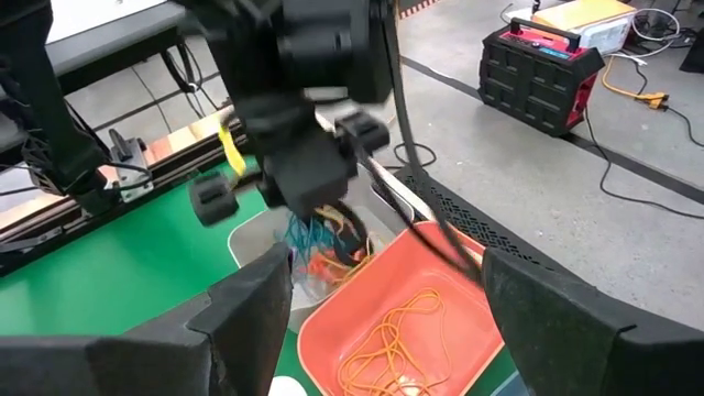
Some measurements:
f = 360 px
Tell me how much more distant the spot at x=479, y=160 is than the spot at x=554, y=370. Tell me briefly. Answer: Something like 1.675 metres.
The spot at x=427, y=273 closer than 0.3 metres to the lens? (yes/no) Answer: no
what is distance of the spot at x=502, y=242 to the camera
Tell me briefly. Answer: That's 0.769 metres.
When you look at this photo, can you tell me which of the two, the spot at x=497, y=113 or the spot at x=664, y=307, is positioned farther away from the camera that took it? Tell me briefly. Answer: The spot at x=497, y=113 lies farther out.
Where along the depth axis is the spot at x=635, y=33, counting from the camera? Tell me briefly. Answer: I'd say 2.199 metres.
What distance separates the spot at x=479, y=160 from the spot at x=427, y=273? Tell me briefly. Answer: Approximately 1.443 metres.
